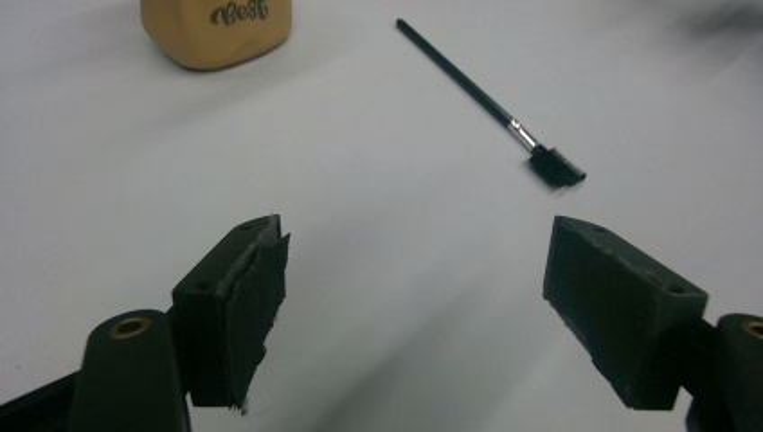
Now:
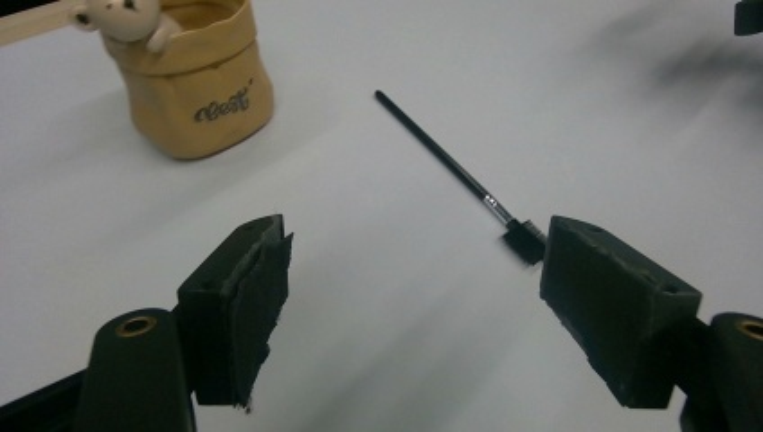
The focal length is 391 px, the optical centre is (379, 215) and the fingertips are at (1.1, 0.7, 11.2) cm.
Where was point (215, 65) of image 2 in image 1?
out of view
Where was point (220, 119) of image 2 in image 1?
[237, 25]
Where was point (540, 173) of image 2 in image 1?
[566, 107]
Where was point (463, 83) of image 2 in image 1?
[487, 19]
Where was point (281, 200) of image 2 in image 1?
[293, 129]
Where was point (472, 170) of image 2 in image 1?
[496, 96]
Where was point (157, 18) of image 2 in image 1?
out of view
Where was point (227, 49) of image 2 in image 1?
out of view
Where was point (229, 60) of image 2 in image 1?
out of view
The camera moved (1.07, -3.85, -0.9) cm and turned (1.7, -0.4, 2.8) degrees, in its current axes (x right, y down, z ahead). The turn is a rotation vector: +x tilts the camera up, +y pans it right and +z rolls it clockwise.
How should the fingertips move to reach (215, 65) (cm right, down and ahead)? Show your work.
Same point in image 1: out of view, so can't triangulate
Depth: about 20.1 cm
Right of the camera = (x - centre x) * depth / focal length = (215 - 379) * 20.1 / 391 = -8.4 cm
Down from the camera = (y - centre y) * depth / focal length = (65 - 215) * 20.1 / 391 = -7.7 cm
Offset = (right, down, depth) - fingertips = (-8.4, -7.7, 20.1) - (1.1, 0.7, 11.2) = (-9.5, -8.4, 8.9) cm
If I closed now, would that point be between the fingertips? no
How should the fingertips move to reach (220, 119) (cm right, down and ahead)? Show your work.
Same point in image 1: (237, 25)
Lens distortion: small
Without the rotation = (237, 25) rotated by (-1.7, 0.4, -2.8) degrees = (233, 47)
Disparity in y = 47 - 119 = -72 px
Pixels from centre = 47 - 215 = -168 px
Depth = (focal length * move down - pixels from centre * move ahead) / disparity = (391 * (-3.85) - (-168) * (-0.9)) / (-72) = (-1505.35 - 151.2) / (-72) = -1656.55 / (-72) = 23.0 cm
Right of the camera = (x - centre x) * depth / focal length = (220 - 379) * 23.0 / 391 = -9.4 cm
Down from the camera = (y - centre y) * depth / focal length = (119 - 215) * 23.0 / 391 = -5.6 cm
Offset = (right, down, depth) - fingertips = (-9.4, -5.6, 23.0) - (1.1, 0.7, 11.2) = (-10.5, -6.3, 11.8) cm
If I closed now, would that point be between the fingertips? no
